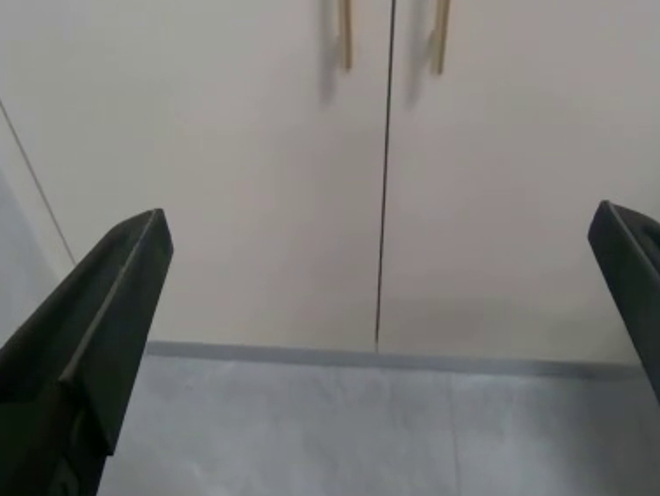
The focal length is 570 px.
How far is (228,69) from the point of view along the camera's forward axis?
530 millimetres

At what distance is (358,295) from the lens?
738mm

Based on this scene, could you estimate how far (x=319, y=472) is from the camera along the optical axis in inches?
31.84

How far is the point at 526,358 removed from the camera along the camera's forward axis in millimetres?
809

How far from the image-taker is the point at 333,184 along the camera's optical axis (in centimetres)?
61.7

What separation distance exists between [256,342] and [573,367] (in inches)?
19.85

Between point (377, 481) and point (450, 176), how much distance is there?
1.495ft

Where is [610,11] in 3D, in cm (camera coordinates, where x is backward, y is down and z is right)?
(-47.1, -19.9, 23.5)

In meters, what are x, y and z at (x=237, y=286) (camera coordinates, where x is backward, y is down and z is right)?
(-0.740, 0.049, -0.122)

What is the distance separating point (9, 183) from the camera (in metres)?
0.641

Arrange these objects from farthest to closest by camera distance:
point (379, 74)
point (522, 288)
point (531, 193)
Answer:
point (522, 288), point (531, 193), point (379, 74)

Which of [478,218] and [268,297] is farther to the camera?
[268,297]

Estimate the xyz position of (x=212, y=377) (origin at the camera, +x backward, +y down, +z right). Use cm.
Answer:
(-91.7, 20.7, -19.1)

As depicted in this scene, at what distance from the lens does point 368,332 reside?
79.3cm

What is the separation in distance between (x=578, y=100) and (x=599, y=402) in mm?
549

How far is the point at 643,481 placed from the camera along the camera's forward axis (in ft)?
2.584

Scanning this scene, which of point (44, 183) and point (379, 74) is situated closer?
point (379, 74)

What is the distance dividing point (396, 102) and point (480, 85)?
0.260 ft

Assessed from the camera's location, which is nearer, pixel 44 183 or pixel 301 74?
pixel 301 74

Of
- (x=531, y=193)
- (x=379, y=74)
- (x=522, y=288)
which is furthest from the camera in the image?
(x=522, y=288)

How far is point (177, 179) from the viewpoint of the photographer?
623mm

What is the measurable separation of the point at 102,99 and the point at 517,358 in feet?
2.066

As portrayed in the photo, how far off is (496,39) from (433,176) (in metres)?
0.154
